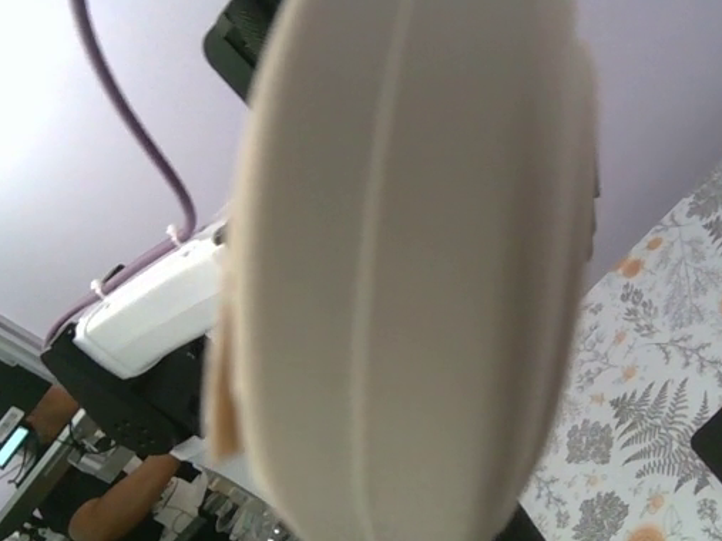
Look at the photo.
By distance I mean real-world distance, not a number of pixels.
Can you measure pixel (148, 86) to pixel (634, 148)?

They're about 60.0 cm apart.

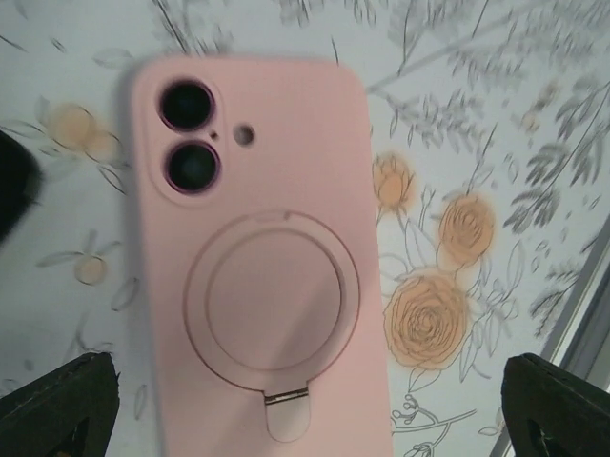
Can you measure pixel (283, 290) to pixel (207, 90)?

They're about 6.5 cm apart.

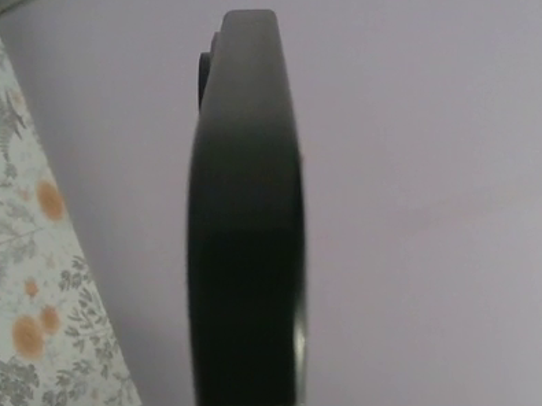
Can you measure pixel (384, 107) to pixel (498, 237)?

They're about 19.1 cm apart.

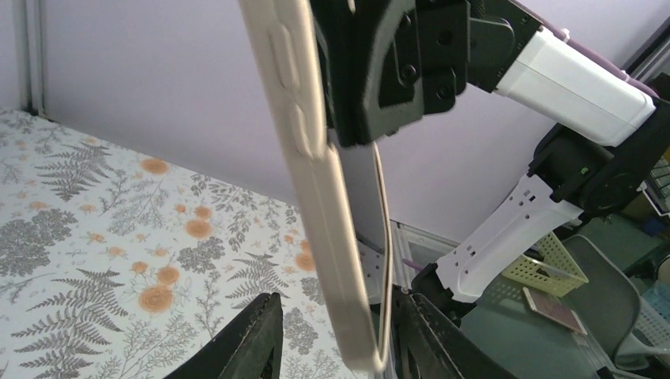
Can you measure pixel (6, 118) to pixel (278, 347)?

They're about 76.1 cm apart.

